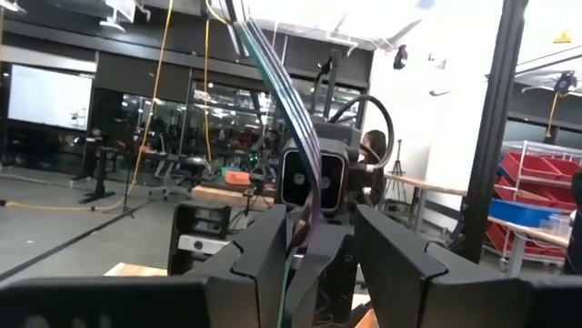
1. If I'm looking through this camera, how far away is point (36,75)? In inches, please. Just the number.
140.2
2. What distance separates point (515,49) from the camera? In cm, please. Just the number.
59.6
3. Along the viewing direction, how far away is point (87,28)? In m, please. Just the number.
4.049
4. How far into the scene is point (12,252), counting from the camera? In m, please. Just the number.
2.322
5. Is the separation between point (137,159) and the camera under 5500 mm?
yep
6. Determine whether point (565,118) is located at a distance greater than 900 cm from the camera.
nope
